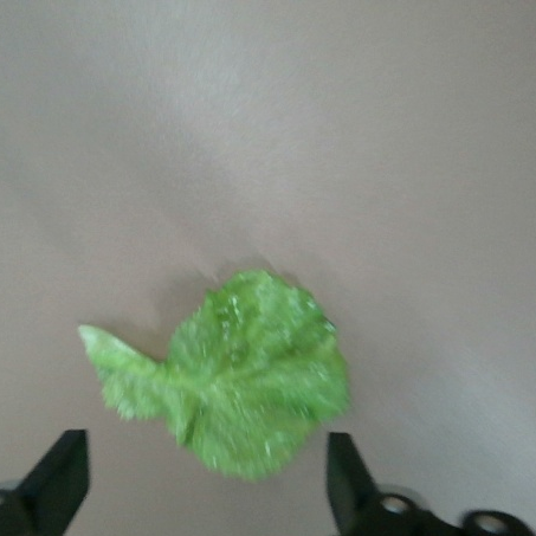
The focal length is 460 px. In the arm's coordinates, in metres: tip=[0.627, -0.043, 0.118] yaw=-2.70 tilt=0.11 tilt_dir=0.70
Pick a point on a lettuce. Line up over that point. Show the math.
Lettuce: pixel (251, 373)
Where the gripper would land: (239, 365)
Gap right in the picture ≈ 0.007 m
Gap up in the picture ≈ -0.004 m
Picture right, in the arm's axes = (cos(yaw), sin(yaw)) = (cos(-2.70), sin(-2.70)) = (-0.904, -0.427)
Picture up, in the arm's axes = (-sin(yaw), cos(yaw)) = (0.427, -0.904)
Move = gap right * picture right + gap up * picture up = 0.007 * (-0.904, -0.427) + (-0.004) * (0.427, -0.904) = (-0.008, 0.001) m
Target = tip + move = (0.627, -0.043) + (-0.008, 0.001) = (0.619, -0.042) m
Distance to move = sqrt((-0.008)^2 + 0.001^2) = 0.008 m
Lined up to begin with (within 0.02 m)? 0.008 < 0.02, so yes
